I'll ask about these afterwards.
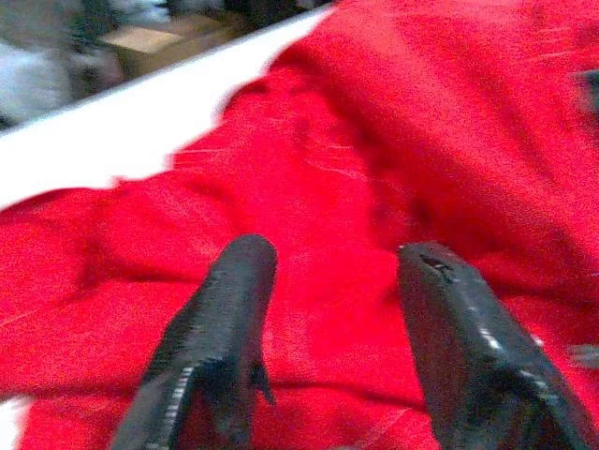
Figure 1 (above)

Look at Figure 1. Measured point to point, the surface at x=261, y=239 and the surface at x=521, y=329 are 57 mm apart.
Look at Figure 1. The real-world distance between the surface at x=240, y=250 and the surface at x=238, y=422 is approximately 34 mm.
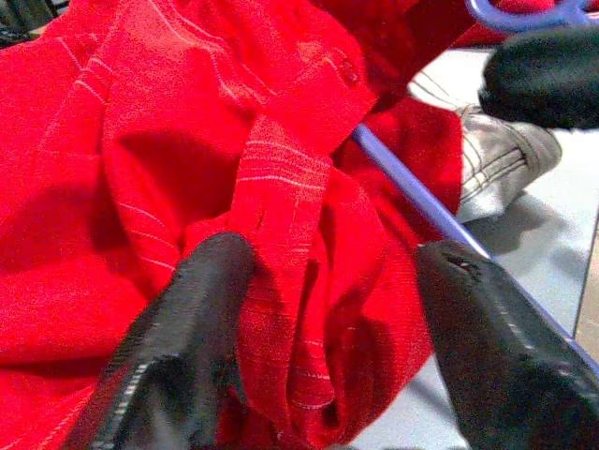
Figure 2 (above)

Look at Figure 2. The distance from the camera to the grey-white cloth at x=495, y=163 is 201 mm.
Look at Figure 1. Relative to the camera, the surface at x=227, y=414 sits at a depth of 62 mm.
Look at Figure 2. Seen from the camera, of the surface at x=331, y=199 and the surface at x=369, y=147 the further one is the surface at x=369, y=147.
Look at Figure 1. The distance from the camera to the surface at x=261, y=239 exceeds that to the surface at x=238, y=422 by 28 mm.
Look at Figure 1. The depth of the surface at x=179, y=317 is 66 mm.
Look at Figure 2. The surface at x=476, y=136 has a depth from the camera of 204 mm.
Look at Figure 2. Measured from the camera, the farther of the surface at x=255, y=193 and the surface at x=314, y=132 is the surface at x=314, y=132.
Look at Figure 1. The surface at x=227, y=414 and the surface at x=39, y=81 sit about 1081 mm from each other.
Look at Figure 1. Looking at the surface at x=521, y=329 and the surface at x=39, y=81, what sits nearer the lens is the surface at x=521, y=329.
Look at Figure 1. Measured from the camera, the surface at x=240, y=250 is 84 mm away.
